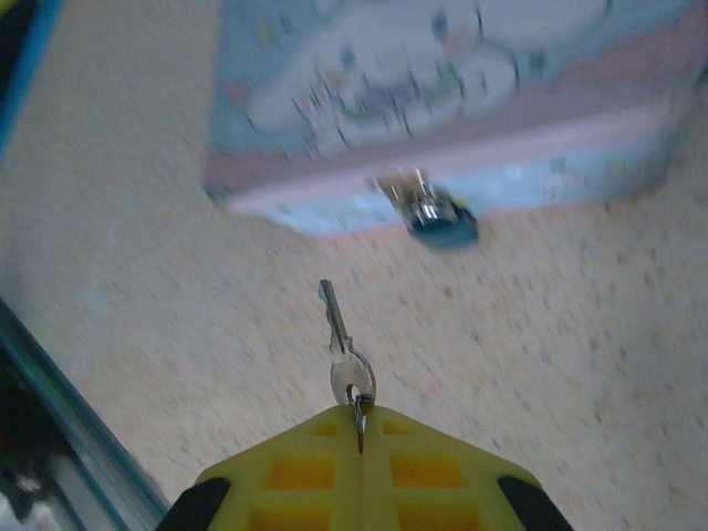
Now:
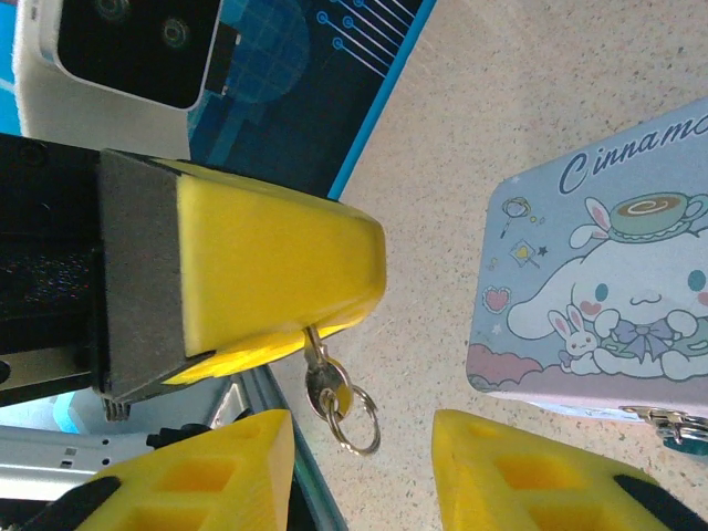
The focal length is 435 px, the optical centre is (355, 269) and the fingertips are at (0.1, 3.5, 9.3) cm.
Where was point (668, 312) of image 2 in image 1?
[414, 67]
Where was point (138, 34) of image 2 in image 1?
out of view
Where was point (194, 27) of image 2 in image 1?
out of view
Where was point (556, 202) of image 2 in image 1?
out of view
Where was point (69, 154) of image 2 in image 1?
out of view
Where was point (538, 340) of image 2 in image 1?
[282, 130]
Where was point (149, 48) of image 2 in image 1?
out of view
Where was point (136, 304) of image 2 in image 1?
out of view
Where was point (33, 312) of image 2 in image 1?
out of view
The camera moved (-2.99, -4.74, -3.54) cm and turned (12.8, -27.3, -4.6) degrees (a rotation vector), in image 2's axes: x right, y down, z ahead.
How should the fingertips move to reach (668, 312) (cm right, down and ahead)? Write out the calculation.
Match in image 1: (414, 67)
Lens distortion: small
Without the rotation = (414, 67) rotated by (-12.8, 27.3, 4.6) degrees = (660, 163)
Shift in y = 163 - 312 = -149 px
Pixels from centre = 163 - 269 = -106 px
Depth = (focal length × move down - pixels from centre × move ahead) / shift = (435 × (-4.74) - (-106) × (-3.54)) / (-149) = (-2061.9 - 375.24) / (-149) = -2437.14 / (-149) = 16.4 cm
Right of the camera ≈ 12.0 cm
Down from the camera ≈ 1.6 cm
Offset = (right, down, depth) - fingertips = (12.0, 1.6, 16.4) - (0.1, 3.5, 9.3) = (11.9, -1.9, 7.1) cm
Between the fingers? no
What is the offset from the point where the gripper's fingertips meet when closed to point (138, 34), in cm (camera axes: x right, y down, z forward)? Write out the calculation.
Match in image 1: out of view, so can't triangulate
Estimated depth ≈ 12.4 cm
Right of the camera ≈ -6.3 cm
Down from the camera ≈ -6.8 cm
Offset = (right, down, depth) - fingertips = (-6.3, -6.8, 12.4) - (0.1, 3.5, 9.3) = (-6.4, -10.3, 3.1) cm
Between the fingers? no
